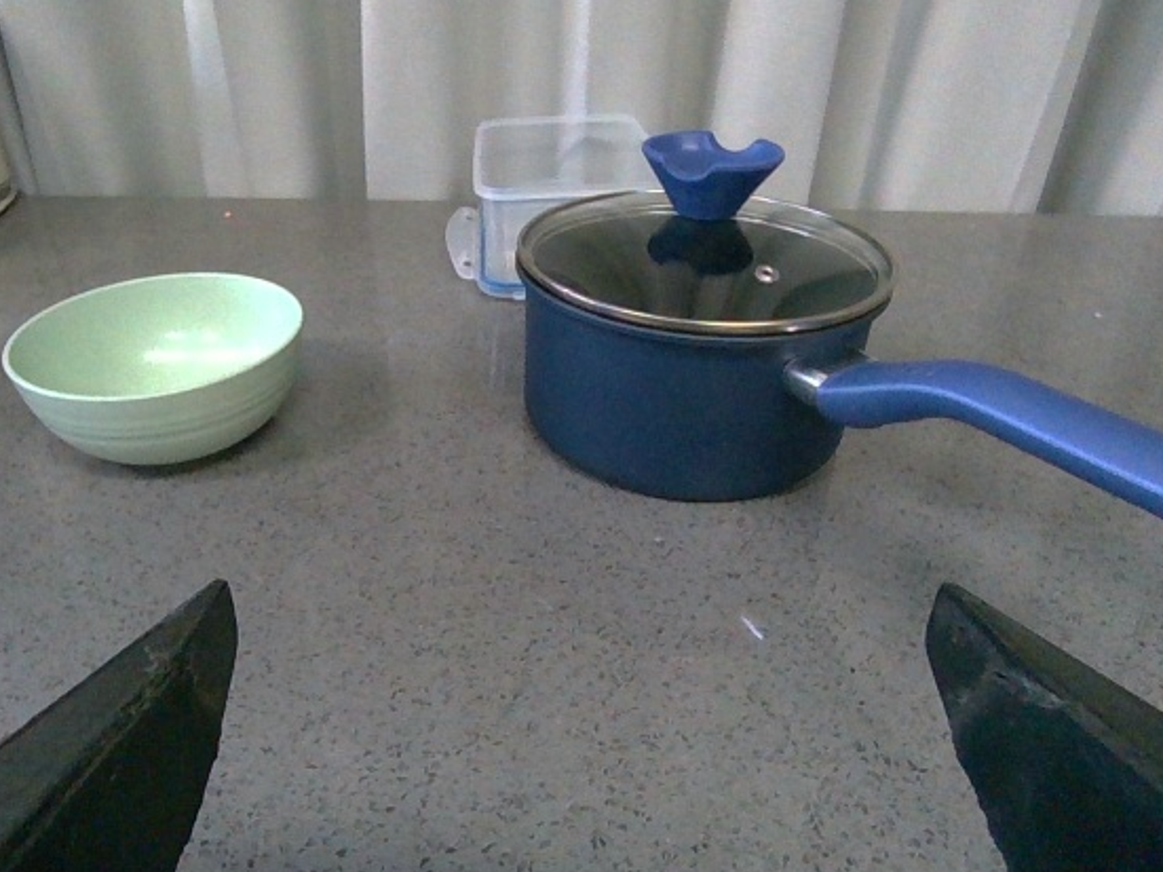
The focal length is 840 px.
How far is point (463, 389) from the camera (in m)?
0.46
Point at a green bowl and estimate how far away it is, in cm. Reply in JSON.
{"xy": [161, 368], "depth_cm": 45.2}
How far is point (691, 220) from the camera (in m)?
0.38
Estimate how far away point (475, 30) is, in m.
0.69
